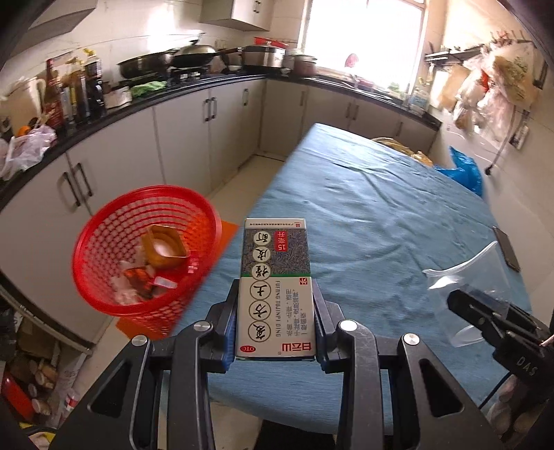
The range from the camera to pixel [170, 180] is 35.8 inches.
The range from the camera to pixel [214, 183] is 52.9 inches.
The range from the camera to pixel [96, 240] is 9.0 inches.
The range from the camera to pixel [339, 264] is 9.1 inches.
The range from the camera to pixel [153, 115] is 25.2 inches.
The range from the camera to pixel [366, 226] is 11.3 inches.
